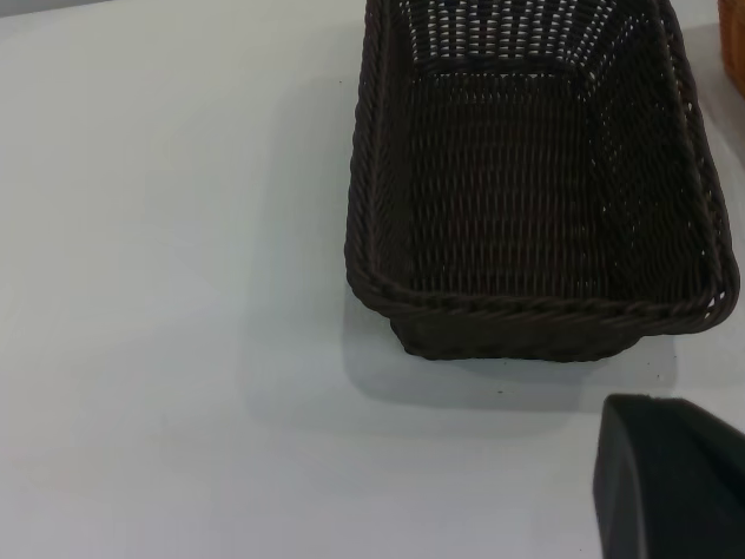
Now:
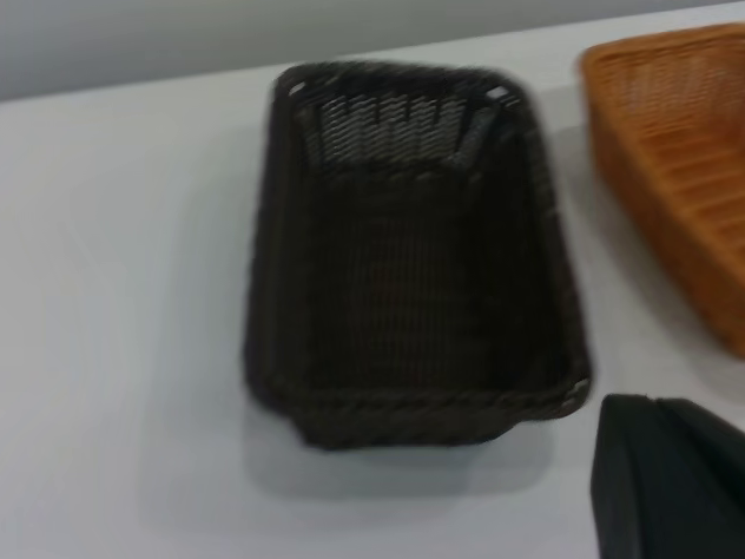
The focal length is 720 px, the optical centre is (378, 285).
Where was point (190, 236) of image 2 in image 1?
[285, 141]
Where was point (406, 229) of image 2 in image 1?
[513, 133]
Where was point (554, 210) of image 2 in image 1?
[690, 107]
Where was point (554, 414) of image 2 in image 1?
[690, 327]
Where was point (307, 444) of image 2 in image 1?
[409, 352]
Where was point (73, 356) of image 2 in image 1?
[173, 259]
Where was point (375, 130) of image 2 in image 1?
[480, 24]
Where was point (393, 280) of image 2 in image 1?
[499, 187]
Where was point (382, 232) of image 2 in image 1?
[487, 137]
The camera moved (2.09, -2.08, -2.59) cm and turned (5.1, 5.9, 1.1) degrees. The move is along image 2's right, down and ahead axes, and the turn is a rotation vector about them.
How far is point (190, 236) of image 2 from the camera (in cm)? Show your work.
Same point in image 1: (285, 141)
Lens distortion: small
Without the rotation = (285, 141) rotated by (-5.1, -5.9, -1.1) degrees = (208, 207)
Disparity in y = 207 - 236 = -29 px
Pixels from centre = 207 - 285 = -78 px
Depth = (focal length × move down - pixels from centre × move ahead) / disparity = (720 × (-2.08) - (-78) × (-2.59)) / (-29) = (-1497.6 - 202.02) / (-29) = -1699.62 / (-29) = 58.6 cm
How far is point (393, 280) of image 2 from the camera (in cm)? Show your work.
Same point in image 1: (499, 187)
Lens distortion: small
Without the rotation = (499, 187) rotated by (-5.1, -5.9, -1.1) degrees = (422, 251)
Disparity in x = 422 - 393 = 29 px
Pixels from centre = 422 - 378 = 44 px
Depth = (focal length × move right - pixels from centre × move ahead) / disparity = (720 × 2.09 - 44 × (-2.59)) / 29 = (1504.8 - (-113.96)) / 29 = 1618.76 / 29 = 55.8 cm
